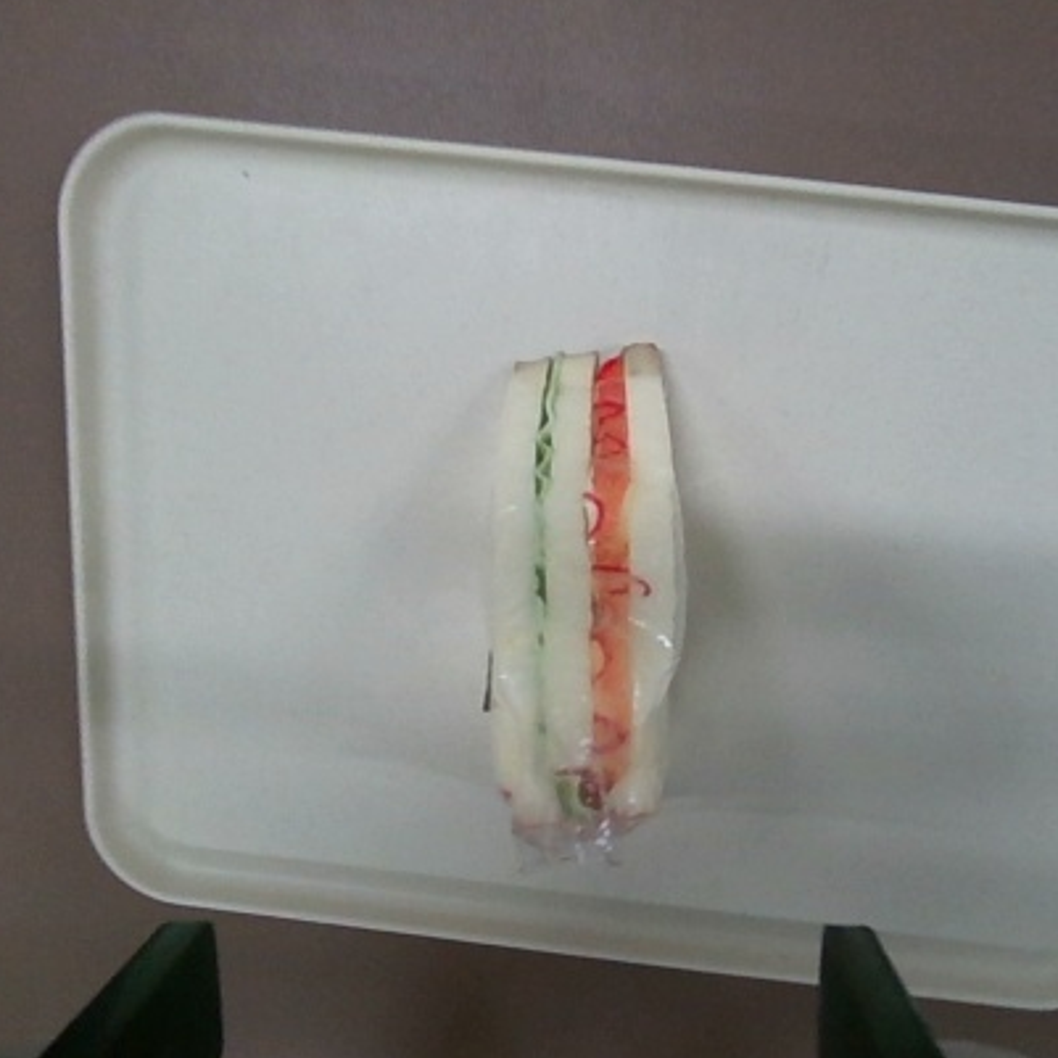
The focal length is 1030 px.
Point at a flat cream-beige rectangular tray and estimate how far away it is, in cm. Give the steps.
Pixel: (969, 542)
Opposite edges: (616, 959), (701, 172)
Span in the image = sqrt((701 - 616)^2 + (959 - 172)^2) = 792 px
Real span ≈ 26.7 cm
Distance from the camera = focal length * real span / span in the image = 1030 * 26.7 / 792 = 34.7 cm
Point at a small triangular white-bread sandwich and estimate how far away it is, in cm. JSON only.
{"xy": [584, 597], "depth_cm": 27.9}
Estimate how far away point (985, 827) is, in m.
0.35
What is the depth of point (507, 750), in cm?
29.0
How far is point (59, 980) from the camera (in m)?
0.40
